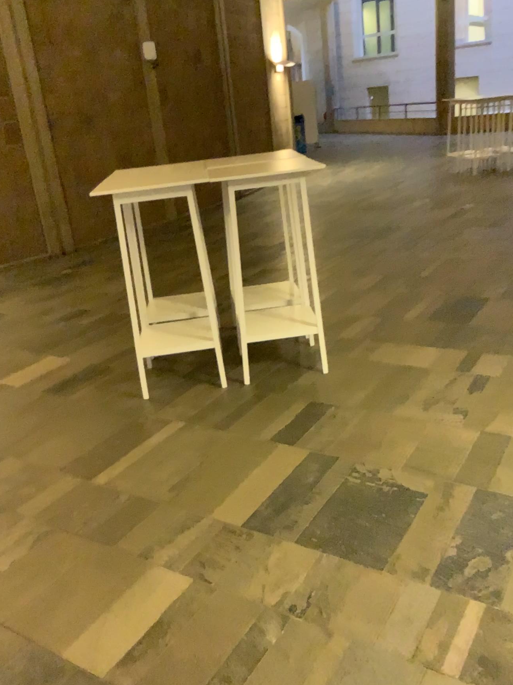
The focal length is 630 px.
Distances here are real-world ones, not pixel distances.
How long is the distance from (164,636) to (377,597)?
2.21 ft

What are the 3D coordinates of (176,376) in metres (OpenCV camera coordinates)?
(-0.49, 0.21, 3.86)

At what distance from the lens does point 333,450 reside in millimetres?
2861

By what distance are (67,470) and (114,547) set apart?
2.26 ft

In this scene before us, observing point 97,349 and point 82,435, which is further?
point 97,349

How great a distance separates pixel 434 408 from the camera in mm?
3114

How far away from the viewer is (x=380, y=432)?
296 cm

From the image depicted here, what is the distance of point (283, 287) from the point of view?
4.33m

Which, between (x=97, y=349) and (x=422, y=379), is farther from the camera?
(x=97, y=349)

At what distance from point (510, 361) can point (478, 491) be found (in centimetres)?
128

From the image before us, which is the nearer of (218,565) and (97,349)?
(218,565)

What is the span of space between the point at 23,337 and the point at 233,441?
8.16 feet

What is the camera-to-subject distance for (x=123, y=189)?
3.38 meters

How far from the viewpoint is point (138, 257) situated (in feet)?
12.8

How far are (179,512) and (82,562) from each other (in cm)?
42

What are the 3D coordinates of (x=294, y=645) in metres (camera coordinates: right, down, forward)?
(0.11, 0.89, 1.86)

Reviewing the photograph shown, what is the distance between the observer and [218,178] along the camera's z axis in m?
3.33

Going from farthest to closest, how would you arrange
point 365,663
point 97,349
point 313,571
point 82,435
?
point 97,349, point 82,435, point 313,571, point 365,663

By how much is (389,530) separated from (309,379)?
4.55 feet

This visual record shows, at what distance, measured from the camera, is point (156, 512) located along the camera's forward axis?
101 inches

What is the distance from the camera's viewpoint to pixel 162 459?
2.95 m

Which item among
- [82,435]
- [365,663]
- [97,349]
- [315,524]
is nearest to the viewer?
[365,663]

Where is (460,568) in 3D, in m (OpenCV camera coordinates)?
(0.67, 0.74, 2.07)
